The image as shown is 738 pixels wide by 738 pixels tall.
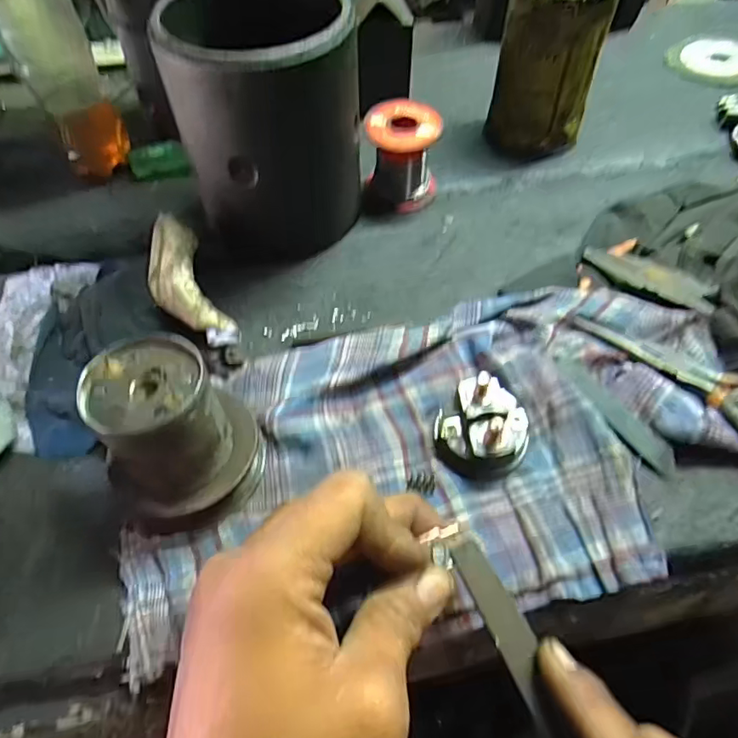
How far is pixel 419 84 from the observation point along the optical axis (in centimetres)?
53.2

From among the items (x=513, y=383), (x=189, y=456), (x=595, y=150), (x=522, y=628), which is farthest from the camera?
(x=595, y=150)

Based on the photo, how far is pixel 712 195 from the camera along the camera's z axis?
1.301ft

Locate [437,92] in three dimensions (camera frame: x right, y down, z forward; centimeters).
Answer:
(6.6, -26.7, 51.9)

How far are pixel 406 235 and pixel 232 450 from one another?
0.660ft

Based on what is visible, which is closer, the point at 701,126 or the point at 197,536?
the point at 197,536

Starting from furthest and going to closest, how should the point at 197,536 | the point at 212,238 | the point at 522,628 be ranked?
the point at 212,238, the point at 197,536, the point at 522,628

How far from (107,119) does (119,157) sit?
0.030 metres

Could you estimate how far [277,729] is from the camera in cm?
15.9

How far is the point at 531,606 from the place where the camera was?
0.767 feet

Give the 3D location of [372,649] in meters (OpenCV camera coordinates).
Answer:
(0.001, 0.094, 0.180)

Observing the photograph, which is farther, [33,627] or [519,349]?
[519,349]

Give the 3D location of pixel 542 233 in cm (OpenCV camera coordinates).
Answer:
(12.3, -9.6, 38.0)

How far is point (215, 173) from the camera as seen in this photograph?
0.321 m

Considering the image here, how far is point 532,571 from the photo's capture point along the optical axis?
0.237 metres

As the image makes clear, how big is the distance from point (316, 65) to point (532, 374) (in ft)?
0.641

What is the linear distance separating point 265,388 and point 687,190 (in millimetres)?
335

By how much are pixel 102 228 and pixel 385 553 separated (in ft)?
1.102

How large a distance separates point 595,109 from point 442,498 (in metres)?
0.400

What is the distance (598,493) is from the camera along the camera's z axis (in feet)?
0.851

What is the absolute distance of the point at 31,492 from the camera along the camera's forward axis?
27.9 cm

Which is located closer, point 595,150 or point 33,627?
point 33,627

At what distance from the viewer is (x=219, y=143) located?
301 mm
